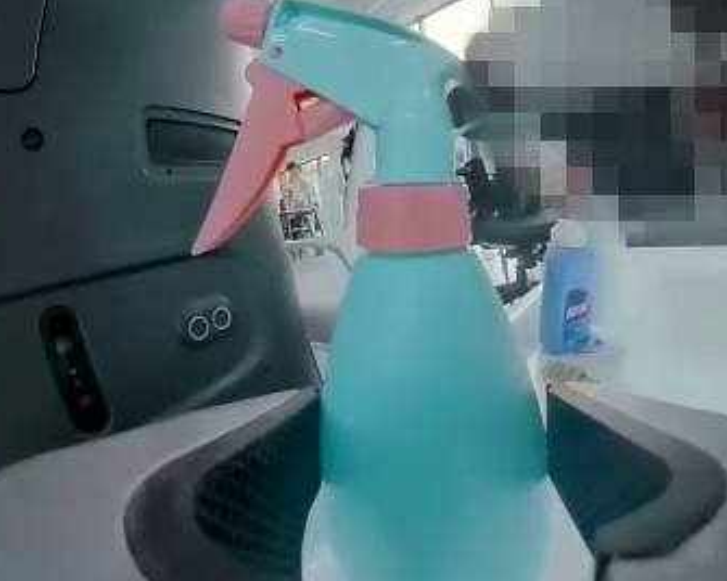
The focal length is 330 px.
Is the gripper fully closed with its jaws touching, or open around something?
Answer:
Open around something
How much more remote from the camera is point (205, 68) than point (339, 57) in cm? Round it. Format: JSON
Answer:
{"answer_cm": 19}
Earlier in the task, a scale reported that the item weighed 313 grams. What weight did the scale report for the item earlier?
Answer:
The scale reported a weight of 313 grams.
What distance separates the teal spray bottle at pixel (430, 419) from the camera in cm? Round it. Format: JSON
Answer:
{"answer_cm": 7}
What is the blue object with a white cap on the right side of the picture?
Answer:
A bottle
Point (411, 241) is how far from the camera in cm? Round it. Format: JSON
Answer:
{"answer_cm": 7}
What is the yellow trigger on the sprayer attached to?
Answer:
The trigger is pink, not yellow.
